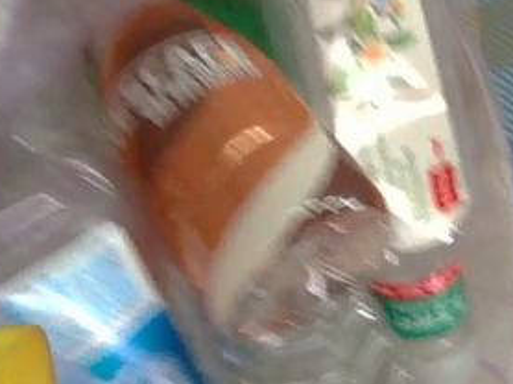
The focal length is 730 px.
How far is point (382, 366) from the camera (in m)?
0.291
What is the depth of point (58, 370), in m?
0.177
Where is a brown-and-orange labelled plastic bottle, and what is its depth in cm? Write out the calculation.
Position in the image: (272, 222)
Edge pixels: (153, 224), (301, 102)
Span in pixels = √((301 - 153)² + (224 - 102)²) = 192 px
Physical span ≈ 5.6 cm
Distance from the camera = focal length · physical span / span in pixels = 730 · 5.6 / 192 = 21.3 cm
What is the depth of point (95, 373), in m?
0.186
